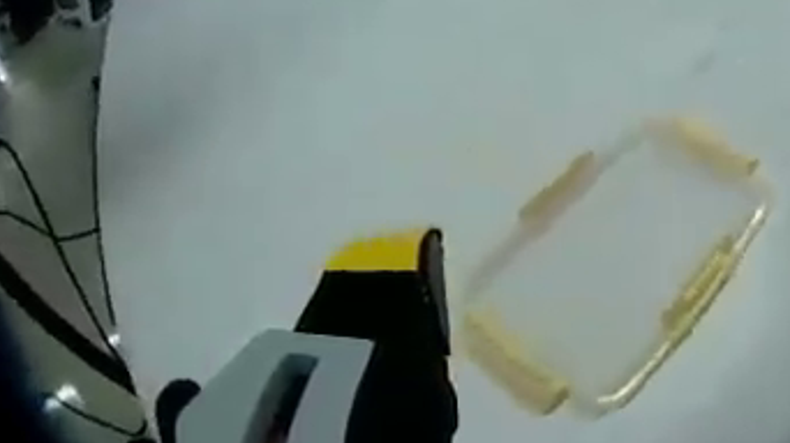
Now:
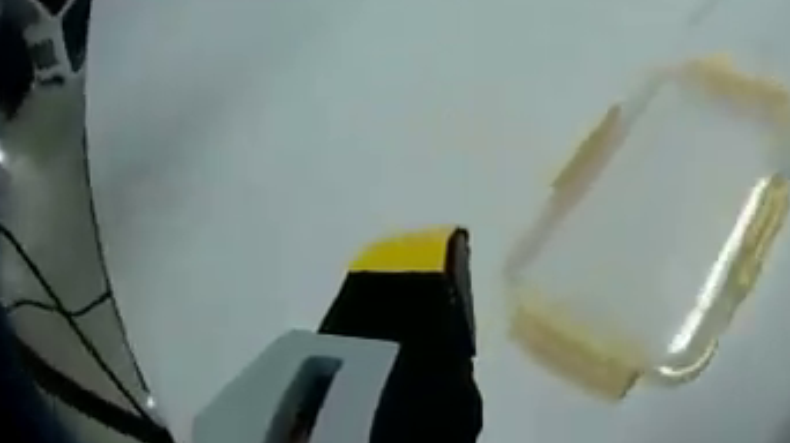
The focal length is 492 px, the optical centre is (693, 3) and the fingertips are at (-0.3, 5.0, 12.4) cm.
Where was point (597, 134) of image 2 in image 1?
[564, 177]
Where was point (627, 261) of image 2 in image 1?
[578, 295]
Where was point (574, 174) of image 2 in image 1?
[541, 207]
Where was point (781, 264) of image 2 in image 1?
[721, 320]
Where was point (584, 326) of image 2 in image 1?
[527, 346]
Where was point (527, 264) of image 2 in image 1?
[486, 286]
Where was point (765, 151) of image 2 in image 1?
[729, 214]
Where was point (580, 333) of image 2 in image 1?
[522, 351]
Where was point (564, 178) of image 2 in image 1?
[531, 209]
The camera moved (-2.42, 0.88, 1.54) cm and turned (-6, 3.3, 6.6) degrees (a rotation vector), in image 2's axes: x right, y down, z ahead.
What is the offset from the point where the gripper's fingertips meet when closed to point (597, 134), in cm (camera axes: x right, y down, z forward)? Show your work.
Match in image 1: (564, 177)
Lens distortion: small
With the camera's turn undone = (564, 177) rotated by (6, -3.3, -6.6) degrees = (556, 138)
Disparity in x = 556 − 597 = -41 px
Pixels from centre = 556 − 693 = -137 px
Depth = (focal length × move right − pixels from centre × move ahead) ÷ disparity = (492 × (-2.42) − (-137) × 1.54) ÷ (-41) = (-1190.64 − (-210.98)) ÷ (-41) = -979.66 ÷ (-41) = 23.9 cm
Right of the camera ≈ -4.9 cm
Down from the camera ≈ 6.6 cm
From the fingertips = (right, down, depth) − fingertips = (-4.9, 6.6, 23.9) − (-0.3, 5.0, 12.4) = (-4.6, 1.6, 11.5) cm
Between the fingers? no
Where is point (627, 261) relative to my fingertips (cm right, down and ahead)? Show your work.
Match in image 1: (578, 295)
Lens distortion: too large to triangulate
Estimated depth ≈ 21.9 cm
Right of the camera ≈ -3.3 cm
Down from the camera ≈ 12.9 cm
From the fingertips = (right, down, depth) − fingertips = (-3.3, 12.9, 21.9) − (-0.3, 5.0, 12.4) = (-3.0, 7.9, 9.5) cm
Between the fingers? no
